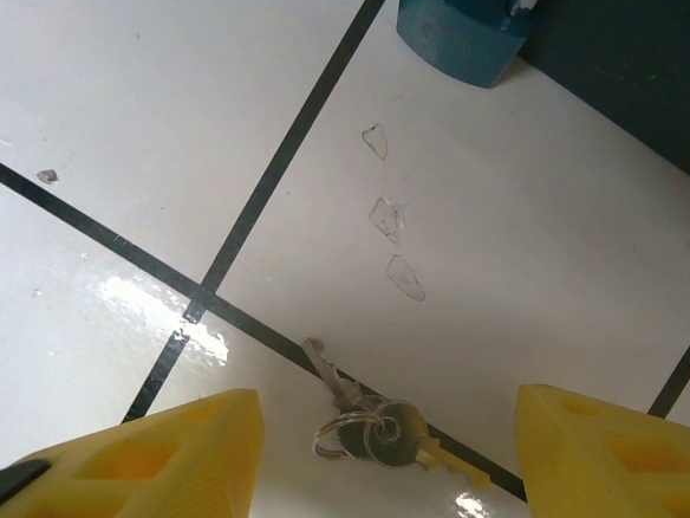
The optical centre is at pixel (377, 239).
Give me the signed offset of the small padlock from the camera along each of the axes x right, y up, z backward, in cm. (1.4, 3.7, -8.1)
